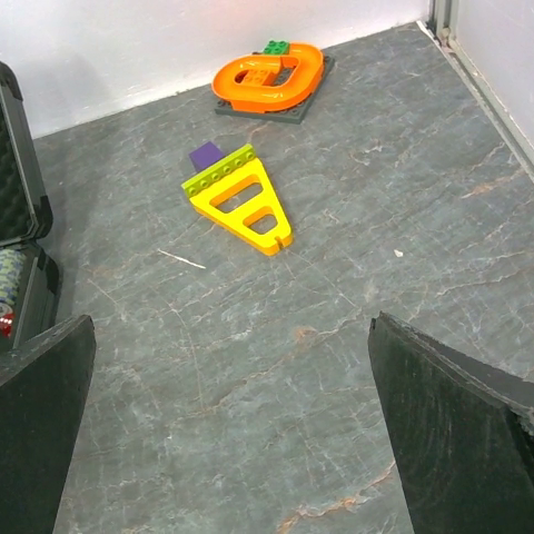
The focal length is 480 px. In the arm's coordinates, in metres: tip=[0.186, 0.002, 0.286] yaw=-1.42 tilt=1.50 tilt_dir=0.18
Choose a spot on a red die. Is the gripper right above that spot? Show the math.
Red die: pixel (3, 324)
Spot straight below the gripper: (330, 488)
Error right in the picture ≈ -0.308 m
Error up in the picture ≈ 0.160 m
Picture right, in the arm's axes = (cos(yaw), sin(yaw)) = (cos(-1.42), sin(-1.42)) = (0.150, -0.989)
Picture up, in the arm's axes = (-sin(yaw), cos(yaw)) = (0.989, 0.150)
Move = error right × picture right + error up × picture up = -0.308 × (0.150, -0.989) + 0.160 × (0.989, 0.150) = (0.112, 0.329) m
Target = tip + move = (0.186, 0.002) + (0.112, 0.329) = (0.298, 0.331) m
Length of the move = √(0.112² + 0.329²) = 0.348 m
Lined up (within 0.02 m)? 0.348 ≥ 0.02, so no
